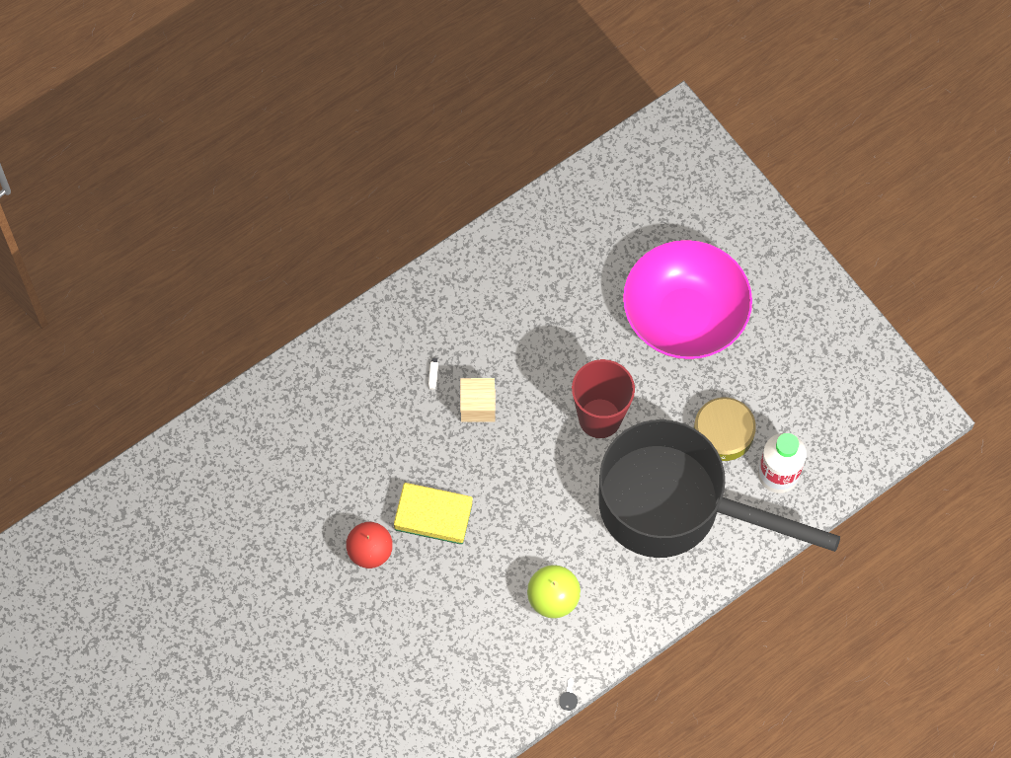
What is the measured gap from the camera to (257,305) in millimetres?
4647

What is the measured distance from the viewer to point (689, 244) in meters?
3.767

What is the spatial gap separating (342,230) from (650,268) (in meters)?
1.055

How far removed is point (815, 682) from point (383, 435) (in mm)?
1064

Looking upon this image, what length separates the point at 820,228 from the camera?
4708mm

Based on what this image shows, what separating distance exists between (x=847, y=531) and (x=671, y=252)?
916mm

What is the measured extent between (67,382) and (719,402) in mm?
1385

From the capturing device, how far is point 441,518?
11.932 ft

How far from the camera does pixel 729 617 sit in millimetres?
4445

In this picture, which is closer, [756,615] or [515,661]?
[515,661]

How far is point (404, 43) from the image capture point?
4.837 metres

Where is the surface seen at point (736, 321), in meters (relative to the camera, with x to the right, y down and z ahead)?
(0.325, -0.082, 3.750)

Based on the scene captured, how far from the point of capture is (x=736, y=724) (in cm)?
437.8

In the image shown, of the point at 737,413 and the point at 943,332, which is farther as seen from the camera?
the point at 943,332

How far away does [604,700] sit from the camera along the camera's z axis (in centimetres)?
439.2

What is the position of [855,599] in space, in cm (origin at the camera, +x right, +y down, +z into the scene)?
(58.7, 37.0, 445.8)

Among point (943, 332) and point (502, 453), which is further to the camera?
point (943, 332)
